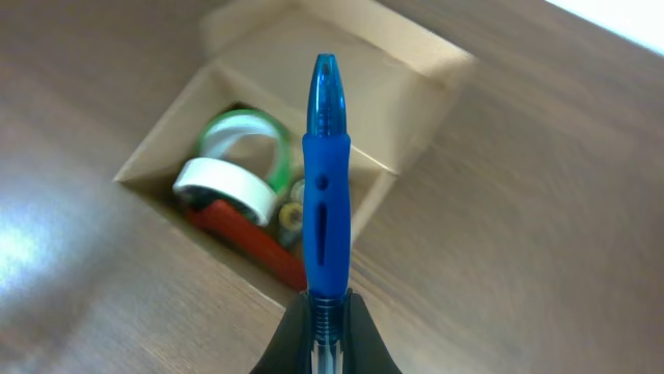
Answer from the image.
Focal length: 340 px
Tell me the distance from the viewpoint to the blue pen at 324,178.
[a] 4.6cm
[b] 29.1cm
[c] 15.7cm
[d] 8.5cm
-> d
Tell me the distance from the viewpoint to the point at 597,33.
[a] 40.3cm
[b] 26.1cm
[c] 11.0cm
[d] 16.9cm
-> a
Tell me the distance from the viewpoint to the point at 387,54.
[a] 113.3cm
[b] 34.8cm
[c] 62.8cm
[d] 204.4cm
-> b
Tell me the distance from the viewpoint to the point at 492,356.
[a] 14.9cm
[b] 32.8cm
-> b
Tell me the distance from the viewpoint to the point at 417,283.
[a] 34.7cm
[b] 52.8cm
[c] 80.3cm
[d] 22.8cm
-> a
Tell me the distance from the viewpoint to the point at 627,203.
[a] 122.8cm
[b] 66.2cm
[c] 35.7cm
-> c
